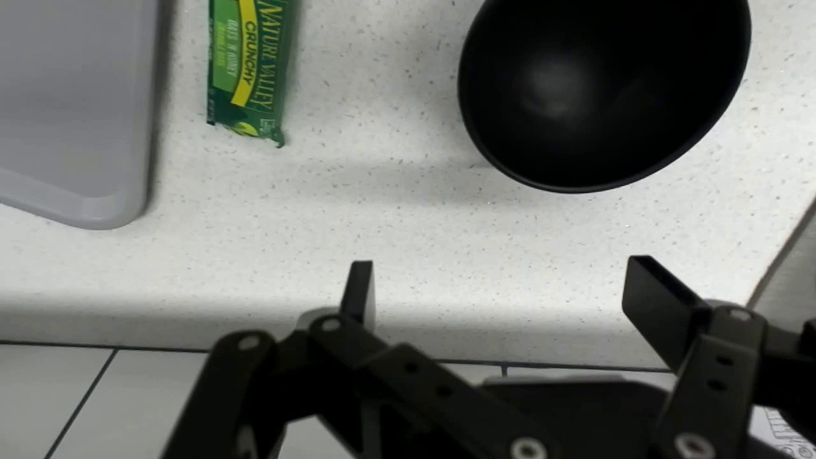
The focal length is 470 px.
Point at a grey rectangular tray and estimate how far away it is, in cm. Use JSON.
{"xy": [78, 43], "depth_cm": 27.5}
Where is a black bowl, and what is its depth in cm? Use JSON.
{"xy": [599, 78], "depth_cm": 25.7}
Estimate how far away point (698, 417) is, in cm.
7.4
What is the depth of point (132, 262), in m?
0.403
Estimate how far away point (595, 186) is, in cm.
24.3
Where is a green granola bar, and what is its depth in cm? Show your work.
Location: (250, 23)
Edge pixels: (208, 72), (286, 73)
Span in pixels = √((286 − 208)² + (73 − 72)²) = 78 px
Physical span ≈ 4.2 cm
Distance = focal length × physical span / span in pixels = 470 × 4.2 / 78 = 25.3 cm
